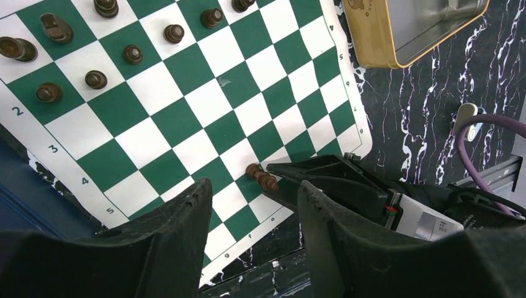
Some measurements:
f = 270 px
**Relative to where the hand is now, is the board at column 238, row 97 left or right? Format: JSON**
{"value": "left"}

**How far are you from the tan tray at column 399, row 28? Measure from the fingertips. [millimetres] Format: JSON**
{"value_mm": 338}

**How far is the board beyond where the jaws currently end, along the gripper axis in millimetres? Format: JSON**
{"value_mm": 143}

